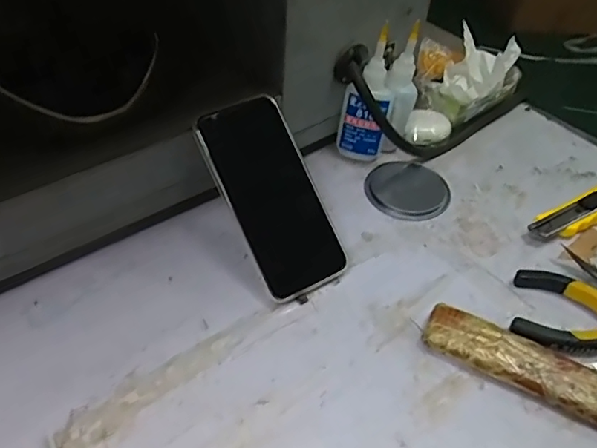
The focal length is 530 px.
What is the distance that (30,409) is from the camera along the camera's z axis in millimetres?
358

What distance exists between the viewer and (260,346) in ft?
1.306

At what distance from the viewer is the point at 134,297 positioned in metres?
0.426

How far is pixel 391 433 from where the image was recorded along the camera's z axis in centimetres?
35.7

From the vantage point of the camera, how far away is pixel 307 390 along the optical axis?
37.5 cm

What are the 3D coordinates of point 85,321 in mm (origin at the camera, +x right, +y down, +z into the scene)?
(-162, 74, 407)

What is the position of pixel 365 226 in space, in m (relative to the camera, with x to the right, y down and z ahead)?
(0.062, 0.002, 0.494)

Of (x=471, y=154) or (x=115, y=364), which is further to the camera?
(x=471, y=154)

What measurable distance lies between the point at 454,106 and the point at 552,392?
31.9 cm

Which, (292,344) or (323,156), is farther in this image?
(323,156)

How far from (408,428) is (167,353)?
0.590 ft

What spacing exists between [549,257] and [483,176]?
122 mm

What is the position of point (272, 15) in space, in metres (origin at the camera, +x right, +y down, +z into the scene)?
(-0.021, -0.167, 0.428)

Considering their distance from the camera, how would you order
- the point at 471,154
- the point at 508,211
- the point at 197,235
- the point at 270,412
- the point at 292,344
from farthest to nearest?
the point at 471,154 > the point at 508,211 > the point at 197,235 > the point at 292,344 > the point at 270,412

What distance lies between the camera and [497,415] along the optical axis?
368mm

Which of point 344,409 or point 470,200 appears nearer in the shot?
point 344,409

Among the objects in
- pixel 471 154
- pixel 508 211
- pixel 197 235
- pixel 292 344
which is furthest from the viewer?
pixel 471 154

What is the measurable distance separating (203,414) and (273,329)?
81mm

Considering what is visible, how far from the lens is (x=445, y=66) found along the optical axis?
0.611 meters

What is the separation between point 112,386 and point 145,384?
0.023 meters

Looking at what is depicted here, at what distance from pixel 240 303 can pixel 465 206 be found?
243mm

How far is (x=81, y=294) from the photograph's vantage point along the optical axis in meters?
0.422

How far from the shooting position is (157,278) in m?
0.439
